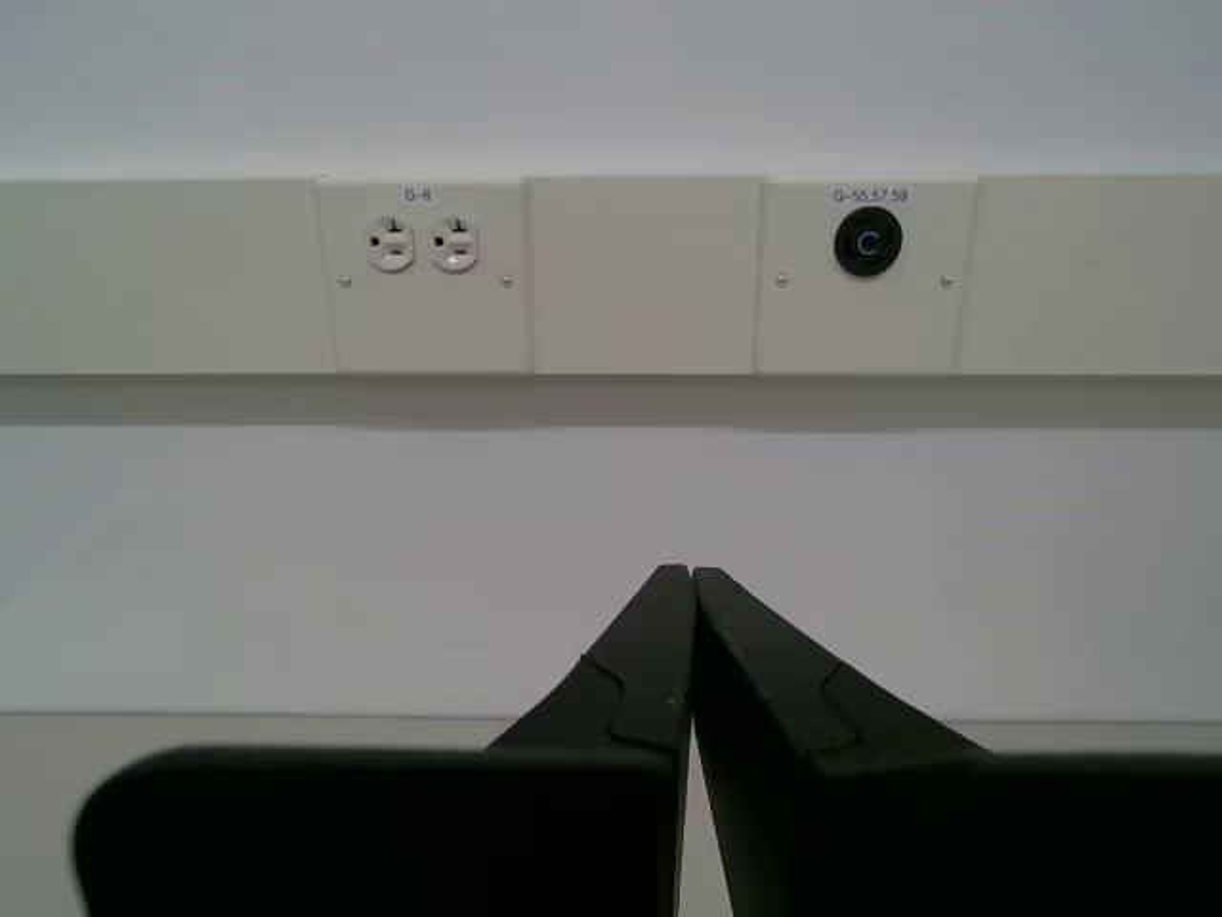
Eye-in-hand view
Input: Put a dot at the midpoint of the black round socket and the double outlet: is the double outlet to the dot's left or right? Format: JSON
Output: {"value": "left"}
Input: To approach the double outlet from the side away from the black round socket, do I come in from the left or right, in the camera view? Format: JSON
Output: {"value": "left"}
